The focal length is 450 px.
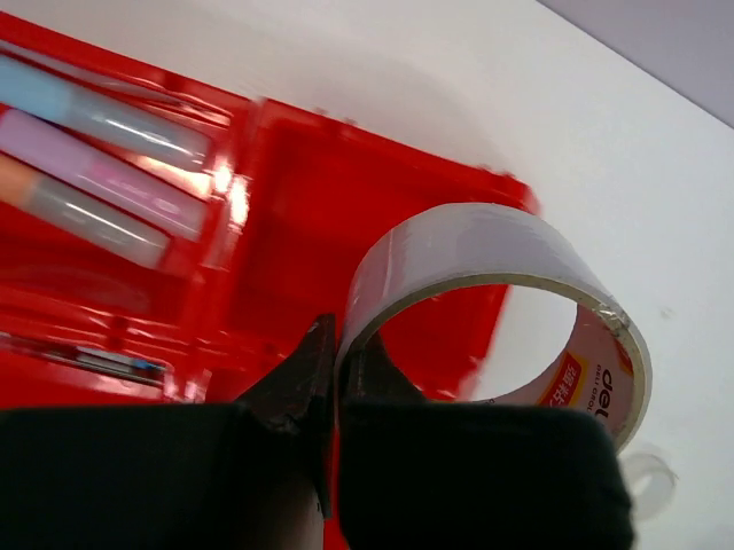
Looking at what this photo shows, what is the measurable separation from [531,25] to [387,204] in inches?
5.93

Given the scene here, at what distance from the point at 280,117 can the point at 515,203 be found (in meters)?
0.123

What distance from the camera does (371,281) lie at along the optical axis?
12.1 cm

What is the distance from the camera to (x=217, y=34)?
10.21 inches

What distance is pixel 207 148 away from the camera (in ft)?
0.830

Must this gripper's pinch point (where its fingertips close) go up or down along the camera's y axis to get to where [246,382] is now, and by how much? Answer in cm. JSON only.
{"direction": "down", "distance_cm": 3.5}

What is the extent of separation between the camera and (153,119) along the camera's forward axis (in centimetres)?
24.7

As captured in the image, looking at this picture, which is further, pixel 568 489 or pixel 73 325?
pixel 73 325

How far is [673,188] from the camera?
0.337 metres

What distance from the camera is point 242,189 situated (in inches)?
8.02

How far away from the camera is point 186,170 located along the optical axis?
0.257 metres

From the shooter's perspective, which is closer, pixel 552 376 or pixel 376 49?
pixel 552 376

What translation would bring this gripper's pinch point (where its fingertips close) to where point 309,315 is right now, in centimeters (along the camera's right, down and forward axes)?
(-3.1, 0.7, 13.8)

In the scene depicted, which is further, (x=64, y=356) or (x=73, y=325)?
(x=64, y=356)

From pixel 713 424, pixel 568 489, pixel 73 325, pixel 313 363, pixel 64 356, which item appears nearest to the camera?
pixel 568 489

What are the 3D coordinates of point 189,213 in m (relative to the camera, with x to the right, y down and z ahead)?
(-0.101, -0.037, 0.257)

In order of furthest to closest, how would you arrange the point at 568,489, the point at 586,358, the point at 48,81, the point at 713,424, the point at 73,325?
1. the point at 713,424
2. the point at 48,81
3. the point at 73,325
4. the point at 586,358
5. the point at 568,489

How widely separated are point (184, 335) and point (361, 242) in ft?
0.416

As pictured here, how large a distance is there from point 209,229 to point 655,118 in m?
0.318

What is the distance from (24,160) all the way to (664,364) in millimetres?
469

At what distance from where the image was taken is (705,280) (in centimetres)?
36.0

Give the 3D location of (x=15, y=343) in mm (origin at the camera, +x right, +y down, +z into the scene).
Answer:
(-209, 38, 264)

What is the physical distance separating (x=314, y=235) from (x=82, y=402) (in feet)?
0.598

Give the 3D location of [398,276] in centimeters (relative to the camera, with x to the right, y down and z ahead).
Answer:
(0.8, -0.1, 10.9)

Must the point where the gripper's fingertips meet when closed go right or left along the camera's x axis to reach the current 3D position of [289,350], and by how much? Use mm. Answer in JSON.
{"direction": "left", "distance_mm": 32}

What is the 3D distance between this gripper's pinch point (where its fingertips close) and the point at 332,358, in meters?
0.044

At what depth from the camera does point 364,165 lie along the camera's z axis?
22.8cm
